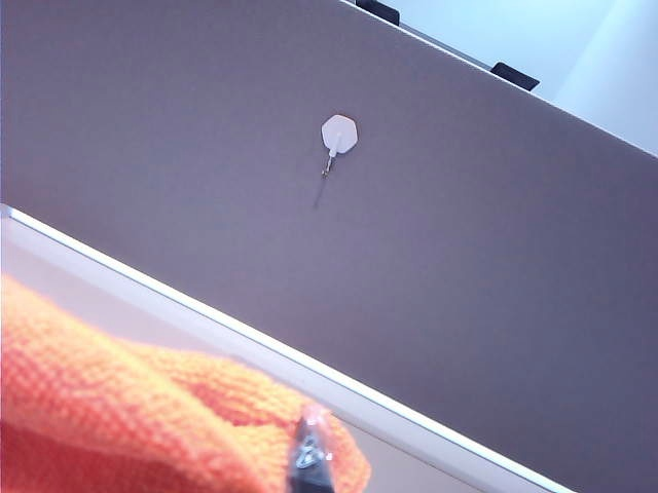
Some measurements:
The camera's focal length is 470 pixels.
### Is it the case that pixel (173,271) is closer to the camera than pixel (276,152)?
nope

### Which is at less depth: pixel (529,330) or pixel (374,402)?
pixel (529,330)

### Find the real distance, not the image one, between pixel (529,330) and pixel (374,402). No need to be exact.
7 in

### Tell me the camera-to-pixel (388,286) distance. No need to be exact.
17 in

